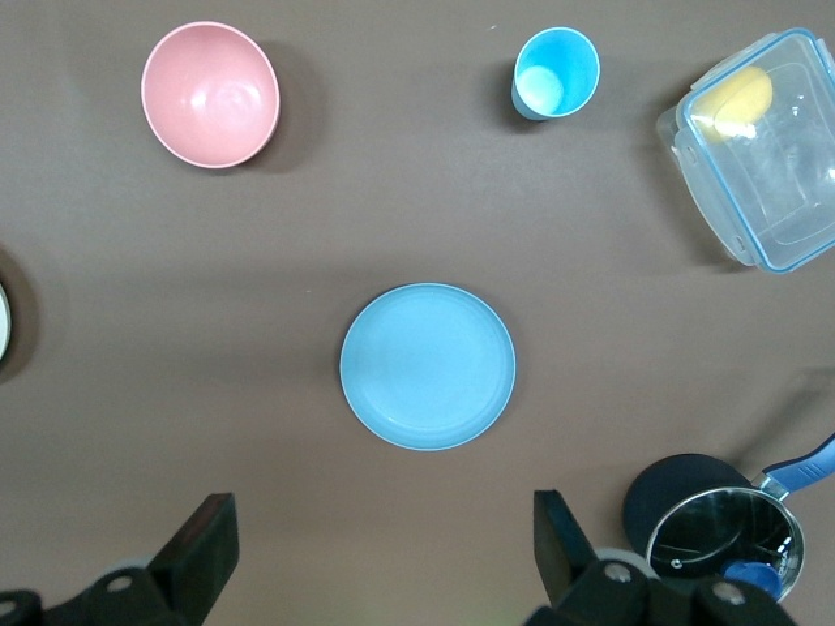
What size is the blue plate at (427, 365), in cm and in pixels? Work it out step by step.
Actual size: about 20.3 cm
Edges: (341, 367), (514, 367)
Size in the image = 514 - 341 = 173 px
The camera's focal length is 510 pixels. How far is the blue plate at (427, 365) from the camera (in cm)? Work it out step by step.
Distance from the camera = focal length * actual size / size in the image = 510 * 20.3 / 173 = 59.8 cm
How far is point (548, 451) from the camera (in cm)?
62.4
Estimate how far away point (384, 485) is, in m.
0.638
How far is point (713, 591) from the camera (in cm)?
9.7
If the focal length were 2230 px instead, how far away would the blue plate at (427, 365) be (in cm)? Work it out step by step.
Distance from the camera = focal length * actual size / size in the image = 2230 * 20.3 / 173 = 261.7 cm
